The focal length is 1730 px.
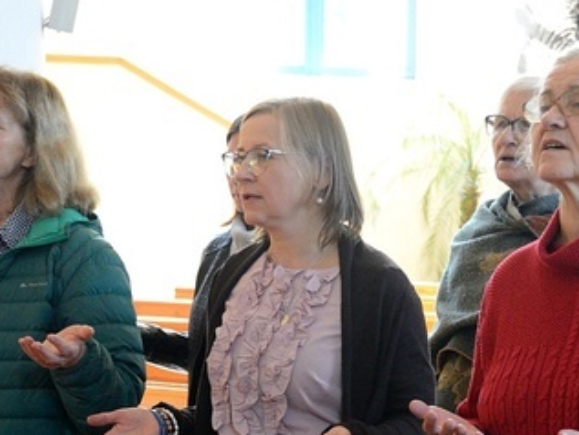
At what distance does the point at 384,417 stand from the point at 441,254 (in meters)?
7.97

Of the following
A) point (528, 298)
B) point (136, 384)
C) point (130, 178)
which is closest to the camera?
point (528, 298)

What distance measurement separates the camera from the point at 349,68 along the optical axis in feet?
37.4

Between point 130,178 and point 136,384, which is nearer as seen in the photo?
point 136,384

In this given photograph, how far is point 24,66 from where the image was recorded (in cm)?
442

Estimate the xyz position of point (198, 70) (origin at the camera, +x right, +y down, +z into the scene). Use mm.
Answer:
(-565, -912, 10786)

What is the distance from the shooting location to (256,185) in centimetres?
281

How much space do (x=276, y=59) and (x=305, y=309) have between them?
27.9 ft

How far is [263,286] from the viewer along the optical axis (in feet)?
9.27

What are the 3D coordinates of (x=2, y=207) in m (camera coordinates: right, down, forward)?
(-0.52, -0.02, 3.16)

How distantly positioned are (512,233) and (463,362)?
306 millimetres

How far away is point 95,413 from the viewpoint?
287cm

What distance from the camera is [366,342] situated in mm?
2681

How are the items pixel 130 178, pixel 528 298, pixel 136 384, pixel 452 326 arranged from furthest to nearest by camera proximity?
pixel 130 178
pixel 452 326
pixel 136 384
pixel 528 298

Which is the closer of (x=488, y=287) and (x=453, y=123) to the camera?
(x=488, y=287)

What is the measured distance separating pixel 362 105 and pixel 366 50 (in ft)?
1.64

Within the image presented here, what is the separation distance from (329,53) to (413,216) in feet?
4.31

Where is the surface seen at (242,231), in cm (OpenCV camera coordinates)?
(-11, 3, 397)

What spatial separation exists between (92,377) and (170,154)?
709 centimetres

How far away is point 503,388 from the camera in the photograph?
233 centimetres

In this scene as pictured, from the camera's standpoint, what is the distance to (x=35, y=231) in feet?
10.0

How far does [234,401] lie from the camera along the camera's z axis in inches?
108

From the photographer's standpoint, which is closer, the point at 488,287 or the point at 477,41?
the point at 488,287
